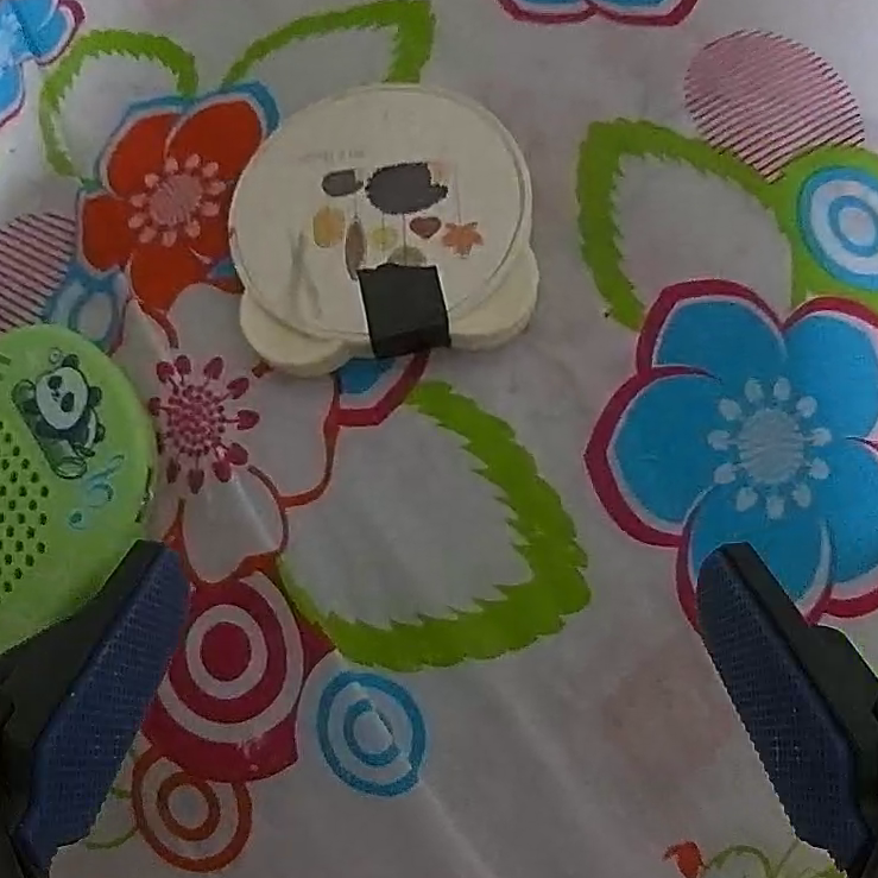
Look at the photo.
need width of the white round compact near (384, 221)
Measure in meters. 0.072 meters
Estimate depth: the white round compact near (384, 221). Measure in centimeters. 16.8 centimeters
